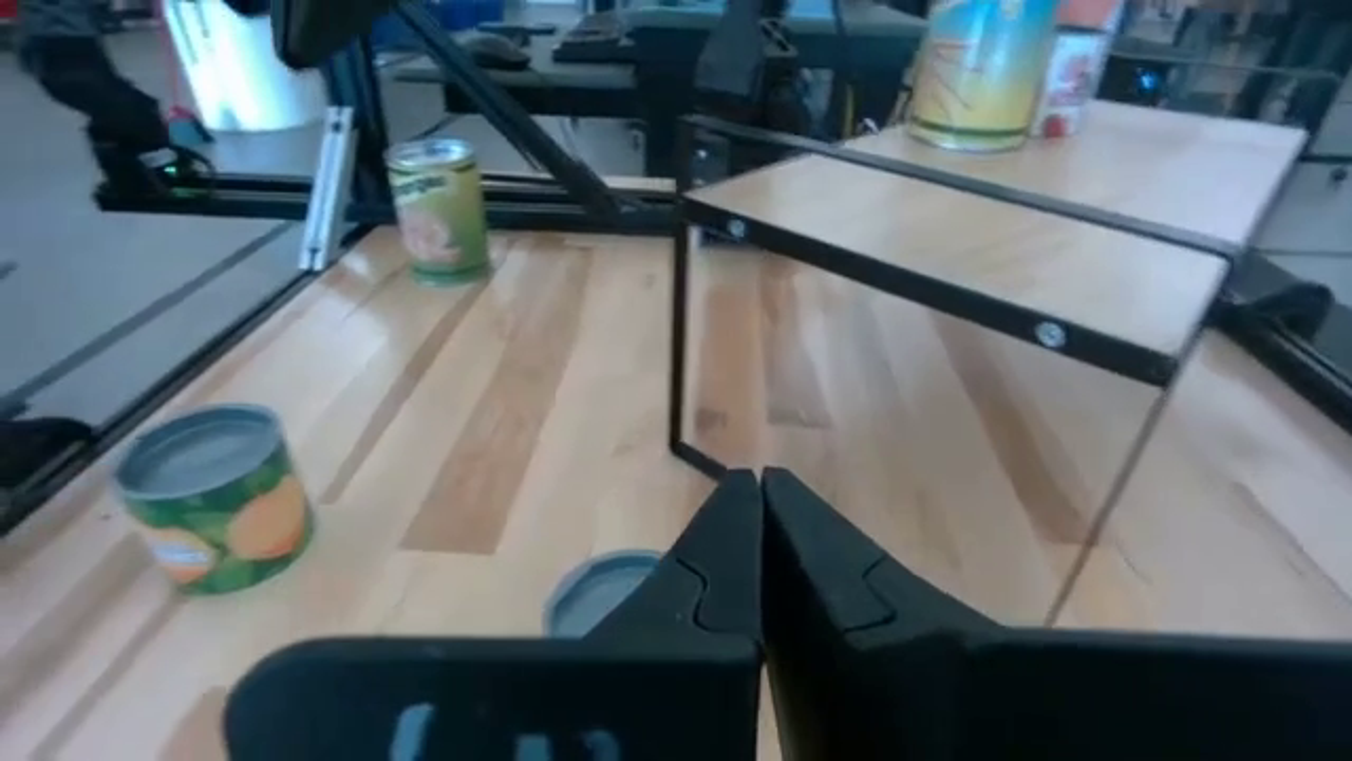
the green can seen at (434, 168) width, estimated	0.066 m.
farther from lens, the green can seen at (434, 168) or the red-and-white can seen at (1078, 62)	The green can.
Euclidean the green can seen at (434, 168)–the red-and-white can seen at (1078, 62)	0.433 m.
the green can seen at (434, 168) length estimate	0.110 m.
